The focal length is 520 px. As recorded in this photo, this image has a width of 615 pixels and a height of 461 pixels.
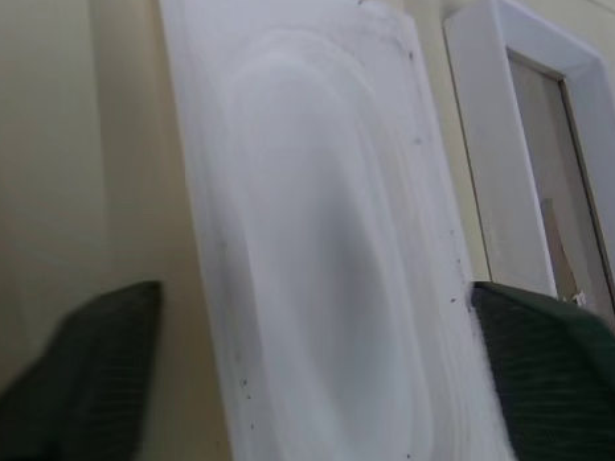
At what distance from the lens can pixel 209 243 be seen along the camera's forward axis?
0.367ft

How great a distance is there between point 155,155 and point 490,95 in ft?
0.455

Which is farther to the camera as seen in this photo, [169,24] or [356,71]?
[356,71]

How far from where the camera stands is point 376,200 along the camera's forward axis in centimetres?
15.4

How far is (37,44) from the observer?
105 millimetres

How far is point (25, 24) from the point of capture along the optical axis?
105 millimetres

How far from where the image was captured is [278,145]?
5.30 inches

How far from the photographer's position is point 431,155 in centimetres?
17.9

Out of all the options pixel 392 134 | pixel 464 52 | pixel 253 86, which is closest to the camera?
pixel 253 86

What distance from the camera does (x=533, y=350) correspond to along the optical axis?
0.082 metres

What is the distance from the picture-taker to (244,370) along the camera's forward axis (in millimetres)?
106

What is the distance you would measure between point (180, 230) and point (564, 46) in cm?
21.8

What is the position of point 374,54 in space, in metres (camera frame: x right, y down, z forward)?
(0.022, -0.057, 0.173)

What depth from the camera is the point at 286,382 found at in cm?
11.2

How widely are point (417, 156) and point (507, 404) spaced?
0.099 m

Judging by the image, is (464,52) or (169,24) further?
(464,52)

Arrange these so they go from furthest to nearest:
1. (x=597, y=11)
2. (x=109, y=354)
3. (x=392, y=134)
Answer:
(x=597, y=11) → (x=392, y=134) → (x=109, y=354)

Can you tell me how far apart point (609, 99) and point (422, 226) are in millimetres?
161

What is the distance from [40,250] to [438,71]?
0.162m

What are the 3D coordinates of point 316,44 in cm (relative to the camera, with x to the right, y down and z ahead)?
(0.2, -5.5, 15.6)

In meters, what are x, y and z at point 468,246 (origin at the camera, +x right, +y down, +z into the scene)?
(0.055, 0.006, 0.183)

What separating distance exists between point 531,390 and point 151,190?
8.0 centimetres
